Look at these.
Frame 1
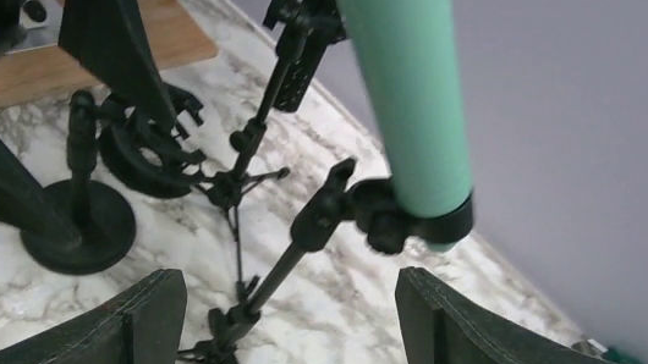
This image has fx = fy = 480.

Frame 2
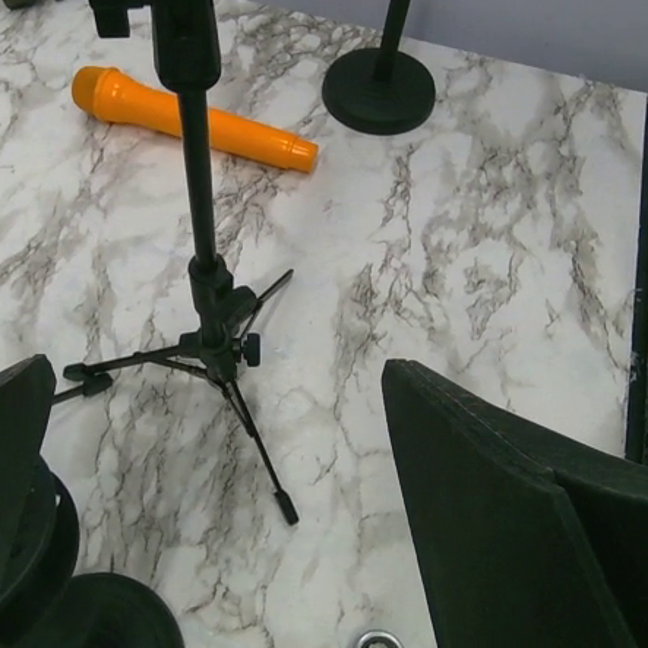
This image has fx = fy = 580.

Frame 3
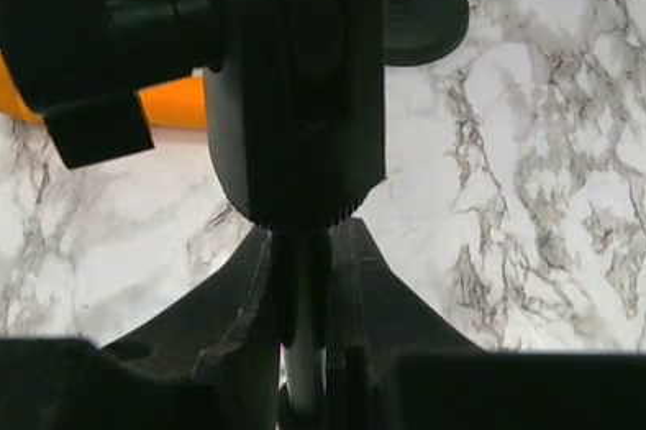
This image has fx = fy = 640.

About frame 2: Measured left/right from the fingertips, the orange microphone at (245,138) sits 0.6 centimetres right.
